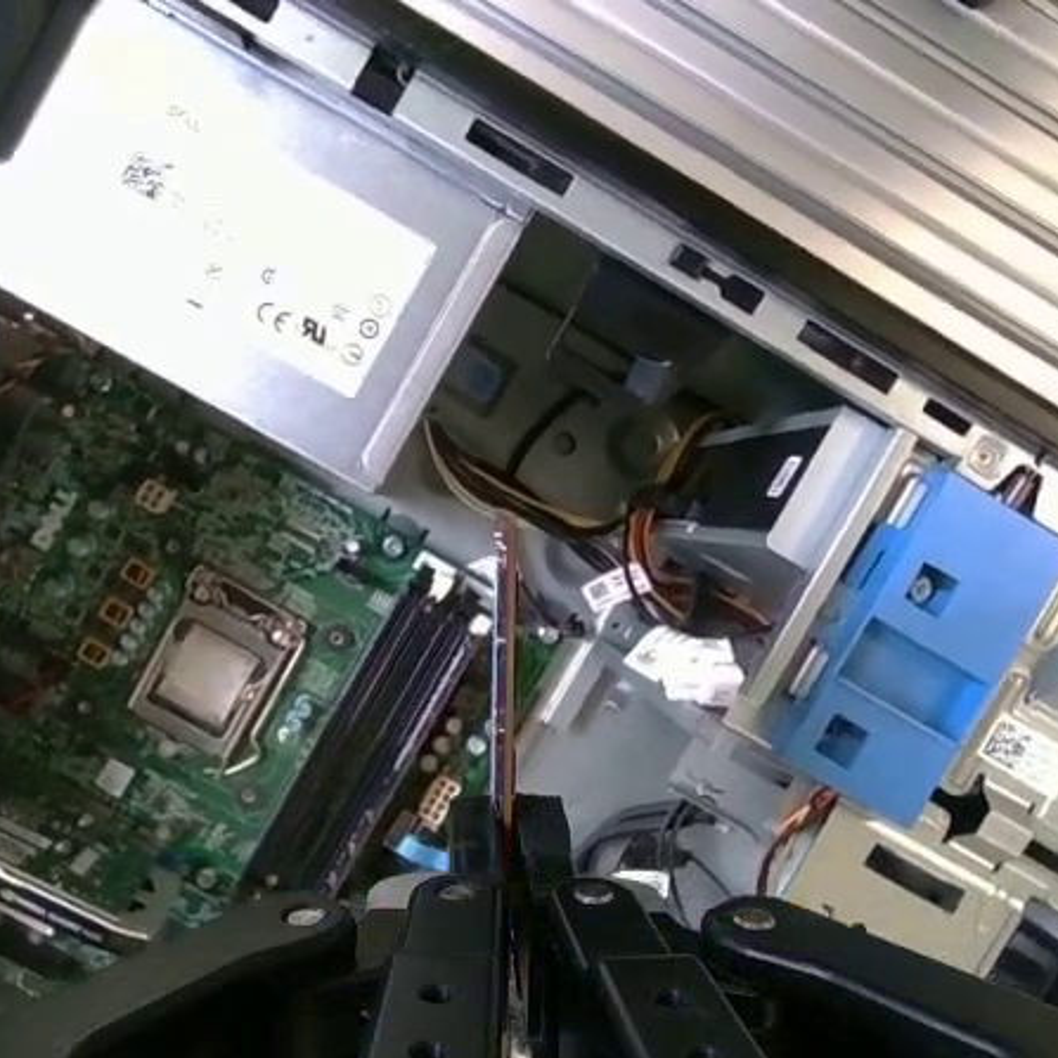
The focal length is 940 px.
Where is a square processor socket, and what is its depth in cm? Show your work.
Pixel: (218, 668)
Edges: (174, 740), (256, 596)
Span in the image = sqrt((256 - 174)^2 + (740 - 596)^2) = 166 px
True span: about 6.7 cm
Distance = focal length * true span / span in the image = 940 * 6.7 / 166 = 37.9 cm
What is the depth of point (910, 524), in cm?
23.1
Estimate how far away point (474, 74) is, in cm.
21.3
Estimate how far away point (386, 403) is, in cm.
23.1
